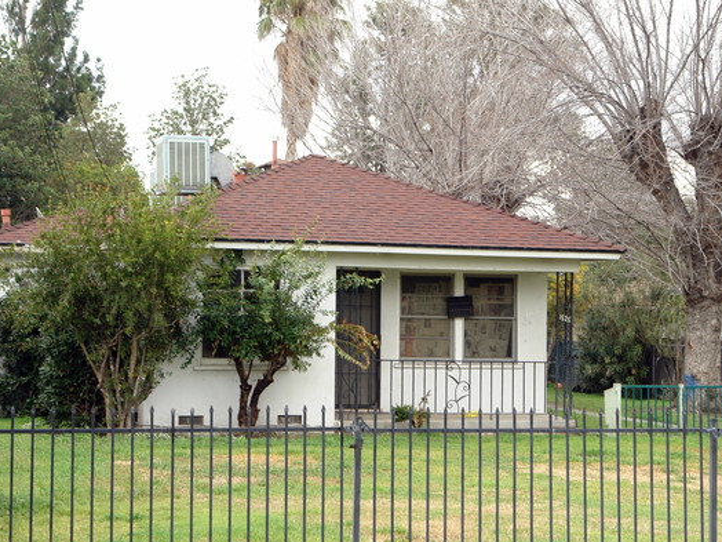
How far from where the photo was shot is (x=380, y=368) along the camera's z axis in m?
17.3

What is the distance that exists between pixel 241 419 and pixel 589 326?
46.9 ft

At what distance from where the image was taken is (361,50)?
103ft

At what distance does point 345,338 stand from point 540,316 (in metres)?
3.35

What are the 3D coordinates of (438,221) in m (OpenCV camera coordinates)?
(1.30, -0.83, 17.76)

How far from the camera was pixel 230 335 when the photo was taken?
600 inches

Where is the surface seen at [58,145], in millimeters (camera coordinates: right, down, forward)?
(-14720, -6104, 51036)

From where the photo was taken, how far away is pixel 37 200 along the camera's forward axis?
144ft

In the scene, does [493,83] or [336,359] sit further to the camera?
[493,83]

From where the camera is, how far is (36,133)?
147 feet

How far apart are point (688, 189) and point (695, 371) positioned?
11.5 feet

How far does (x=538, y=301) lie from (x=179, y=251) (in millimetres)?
6496

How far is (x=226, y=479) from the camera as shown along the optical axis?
40.1 ft

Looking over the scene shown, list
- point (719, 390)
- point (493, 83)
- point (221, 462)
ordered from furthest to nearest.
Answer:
point (493, 83)
point (719, 390)
point (221, 462)

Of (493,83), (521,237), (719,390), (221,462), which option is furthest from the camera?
(493,83)

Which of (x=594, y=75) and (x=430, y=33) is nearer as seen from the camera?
(x=594, y=75)

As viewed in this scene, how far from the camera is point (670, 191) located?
1928cm

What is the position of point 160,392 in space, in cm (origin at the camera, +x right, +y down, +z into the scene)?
(-308, 186, 1614)

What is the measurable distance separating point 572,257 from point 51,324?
8.13m

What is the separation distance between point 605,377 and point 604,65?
10148mm

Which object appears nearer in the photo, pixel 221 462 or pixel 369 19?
pixel 221 462

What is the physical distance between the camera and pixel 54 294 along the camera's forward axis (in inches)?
575

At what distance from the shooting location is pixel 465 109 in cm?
2897
